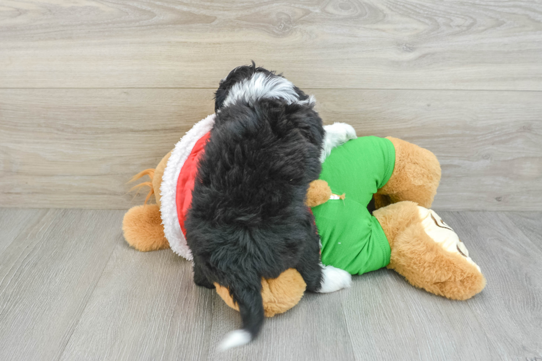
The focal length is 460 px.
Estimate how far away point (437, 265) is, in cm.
57.7
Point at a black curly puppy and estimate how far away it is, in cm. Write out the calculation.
Location: (258, 193)
Opposite edges: (249, 341), (264, 69)
Span in pixels = √((264 − 249)² + (341 − 69)²) = 272 px
Actual span ≈ 30.0 cm
Depth = focal length × actual span / span in pixels = 460 × 30.0 / 272 = 50.7 cm
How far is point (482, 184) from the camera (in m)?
0.77
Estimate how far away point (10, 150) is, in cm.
75.7
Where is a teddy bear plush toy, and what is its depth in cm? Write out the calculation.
Location: (335, 214)
Opposite edges: (134, 178), (457, 236)
Span in pixels = √((457 − 134)² + (236 − 178)²) = 328 px
Actual span ≈ 43.0 cm
Depth = focal length × actual span / span in pixels = 460 × 43.0 / 328 = 60.3 cm
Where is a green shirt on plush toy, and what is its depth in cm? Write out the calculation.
Location: (351, 212)
Opposite edges: (349, 271), (362, 136)
Span in pixels = √((362 − 349)² + (271 − 136)²) = 136 px
Actual span ≈ 17.8 cm
Depth = focal length × actual span / span in pixels = 460 × 17.8 / 136 = 60.2 cm
